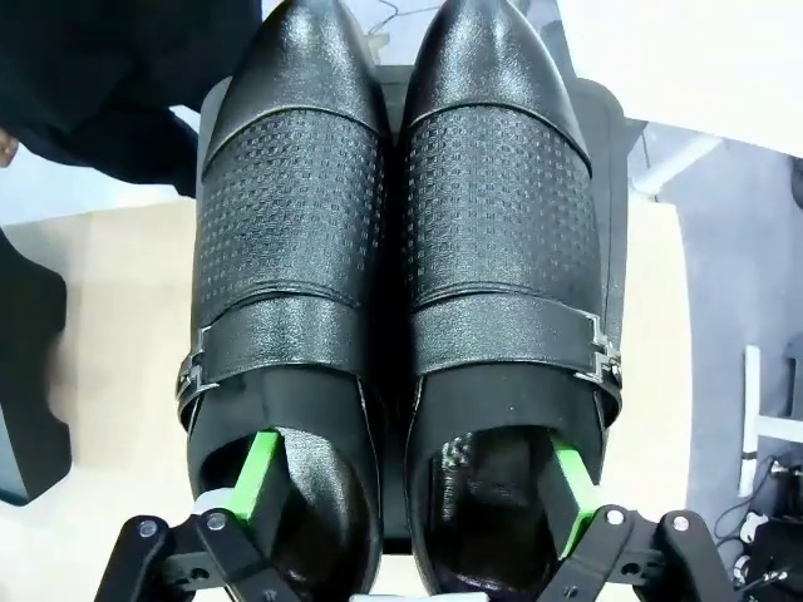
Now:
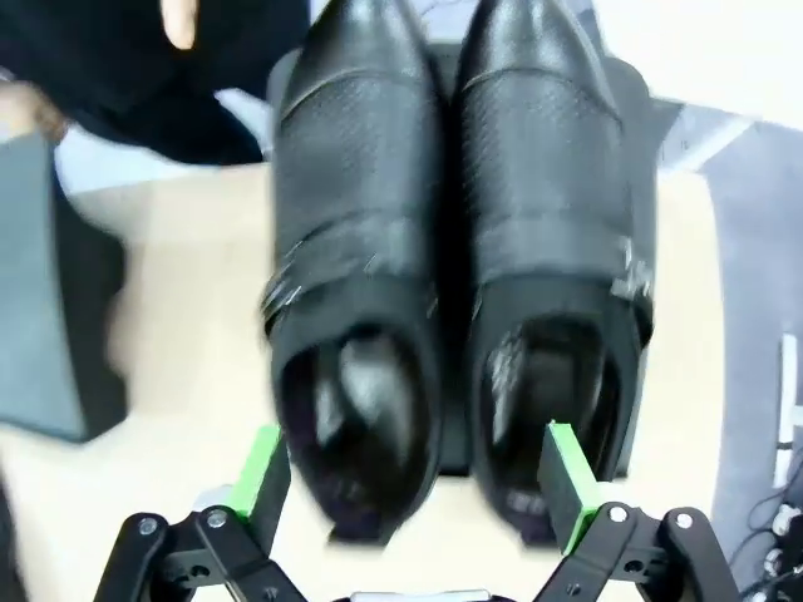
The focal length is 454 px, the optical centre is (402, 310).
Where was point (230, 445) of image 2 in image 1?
[178, 502]
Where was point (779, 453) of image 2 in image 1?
[744, 463]
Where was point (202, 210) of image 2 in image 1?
[140, 247]
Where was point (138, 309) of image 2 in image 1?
[77, 354]
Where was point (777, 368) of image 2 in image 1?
[740, 380]
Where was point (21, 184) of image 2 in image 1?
out of view
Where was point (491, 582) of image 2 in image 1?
out of view
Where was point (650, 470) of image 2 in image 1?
hidden
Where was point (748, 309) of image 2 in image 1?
[710, 323]
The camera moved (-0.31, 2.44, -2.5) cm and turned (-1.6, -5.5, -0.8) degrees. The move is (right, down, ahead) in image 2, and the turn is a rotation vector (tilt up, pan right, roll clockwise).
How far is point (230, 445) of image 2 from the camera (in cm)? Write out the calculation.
In image 1: (178, 502)
Lens distortion: too large to triangulate
Depth by eye ≈ 32.8 cm
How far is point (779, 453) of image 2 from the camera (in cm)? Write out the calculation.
In image 1: (744, 463)
Lens distortion: too large to triangulate
Depth by eye ≈ 97.0 cm
